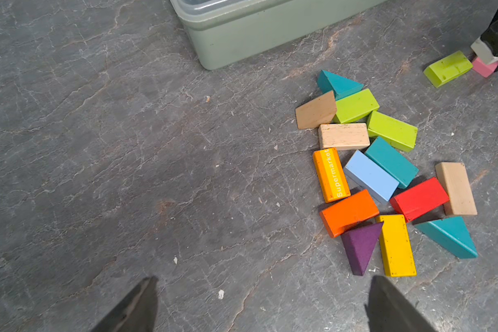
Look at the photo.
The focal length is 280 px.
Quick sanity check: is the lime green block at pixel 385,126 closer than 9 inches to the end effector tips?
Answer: No.
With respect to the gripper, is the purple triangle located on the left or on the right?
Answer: Right.
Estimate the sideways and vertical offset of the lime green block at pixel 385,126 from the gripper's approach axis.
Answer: 6.2 inches to the right, then 2.1 inches down.
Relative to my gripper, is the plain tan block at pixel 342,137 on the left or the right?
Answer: Right.
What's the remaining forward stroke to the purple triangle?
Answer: 5.9 inches.
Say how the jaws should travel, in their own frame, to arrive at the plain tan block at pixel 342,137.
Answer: 4.0 inches to the right, then 2.4 inches down, then 9.7 inches forward.
